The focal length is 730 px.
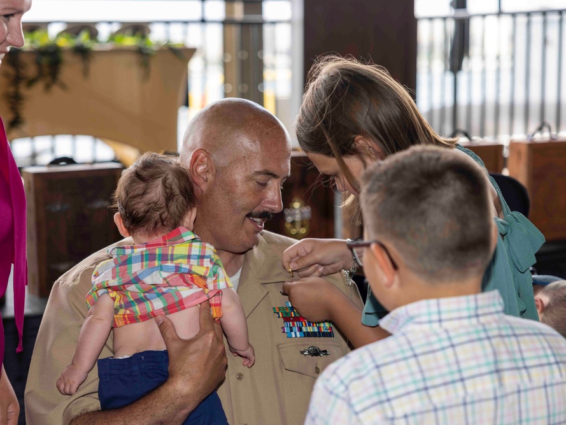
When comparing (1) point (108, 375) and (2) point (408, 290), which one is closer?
(2) point (408, 290)

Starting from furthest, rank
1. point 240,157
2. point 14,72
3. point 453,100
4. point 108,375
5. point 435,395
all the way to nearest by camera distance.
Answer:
point 453,100
point 14,72
point 240,157
point 108,375
point 435,395

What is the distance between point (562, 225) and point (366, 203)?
13.5ft

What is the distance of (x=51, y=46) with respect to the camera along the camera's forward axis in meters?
4.58

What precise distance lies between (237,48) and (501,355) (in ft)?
23.8

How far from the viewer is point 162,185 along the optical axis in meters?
1.81

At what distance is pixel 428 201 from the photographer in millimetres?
1120

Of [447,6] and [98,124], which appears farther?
[447,6]

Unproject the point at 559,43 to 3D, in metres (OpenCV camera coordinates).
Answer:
(2.49, -1.52, 6.59)

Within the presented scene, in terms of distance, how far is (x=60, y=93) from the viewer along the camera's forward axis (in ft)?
15.5

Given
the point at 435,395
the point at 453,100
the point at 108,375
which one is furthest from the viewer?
the point at 453,100

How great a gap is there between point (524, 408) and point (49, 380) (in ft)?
4.14

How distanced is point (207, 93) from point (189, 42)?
125 centimetres

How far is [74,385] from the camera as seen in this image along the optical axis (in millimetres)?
1803

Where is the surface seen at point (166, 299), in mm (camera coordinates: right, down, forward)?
(-291, 216, 1803)

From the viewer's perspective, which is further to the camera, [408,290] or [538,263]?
[538,263]

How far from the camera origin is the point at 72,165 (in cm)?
386

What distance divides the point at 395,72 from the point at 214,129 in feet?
10.3

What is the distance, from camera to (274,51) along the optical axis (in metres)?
7.37

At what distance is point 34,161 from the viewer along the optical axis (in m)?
6.22

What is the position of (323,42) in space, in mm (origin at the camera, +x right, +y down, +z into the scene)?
(280, -1169, 4990)

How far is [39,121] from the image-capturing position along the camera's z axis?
471cm

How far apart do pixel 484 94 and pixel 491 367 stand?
20.9 ft
